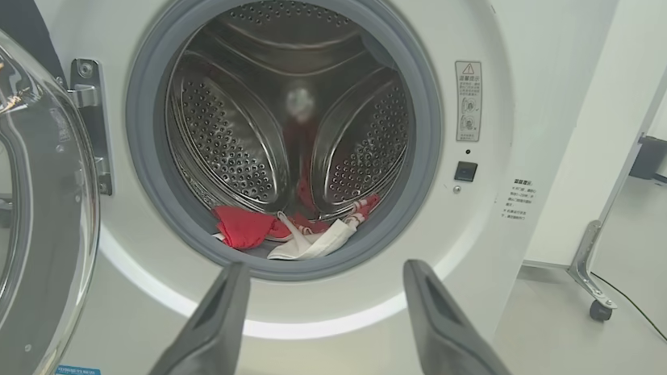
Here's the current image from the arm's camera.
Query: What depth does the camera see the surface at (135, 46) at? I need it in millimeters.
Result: Depth: 392 millimeters.
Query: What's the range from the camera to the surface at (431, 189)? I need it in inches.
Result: Approximately 18.1 inches.
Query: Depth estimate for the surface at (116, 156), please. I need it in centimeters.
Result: Close to 41.7 centimeters.
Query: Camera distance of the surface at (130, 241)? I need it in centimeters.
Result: It's about 44.8 centimeters away.
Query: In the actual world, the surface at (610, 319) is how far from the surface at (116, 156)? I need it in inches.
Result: ~48.6 inches
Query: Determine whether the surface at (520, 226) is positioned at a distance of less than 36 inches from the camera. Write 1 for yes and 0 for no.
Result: 1
